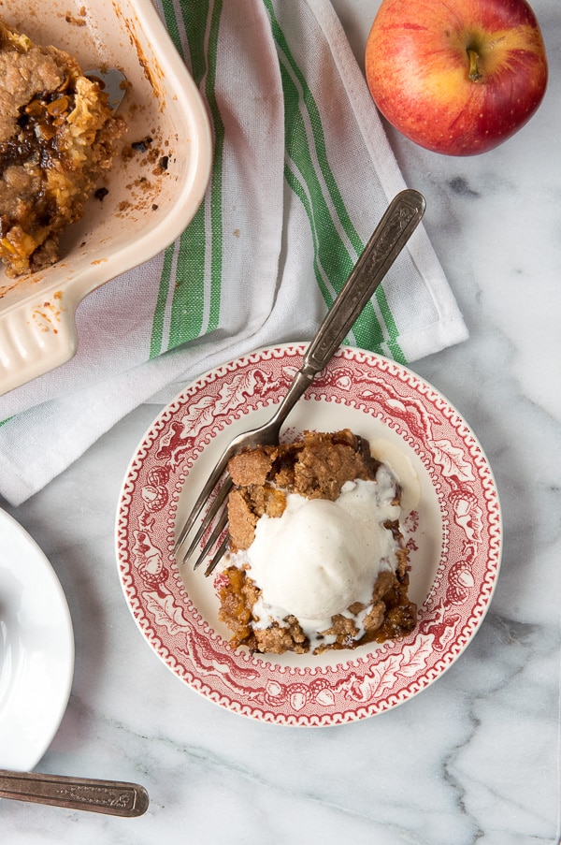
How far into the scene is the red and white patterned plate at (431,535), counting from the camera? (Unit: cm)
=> 49.1 cm
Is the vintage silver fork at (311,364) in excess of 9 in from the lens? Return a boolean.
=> true
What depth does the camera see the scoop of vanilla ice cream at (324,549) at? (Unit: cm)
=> 46.3 cm
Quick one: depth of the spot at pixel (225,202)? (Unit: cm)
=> 48.4 cm
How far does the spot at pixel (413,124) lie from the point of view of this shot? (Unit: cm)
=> 45.5 cm
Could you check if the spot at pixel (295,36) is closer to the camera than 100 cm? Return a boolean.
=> true
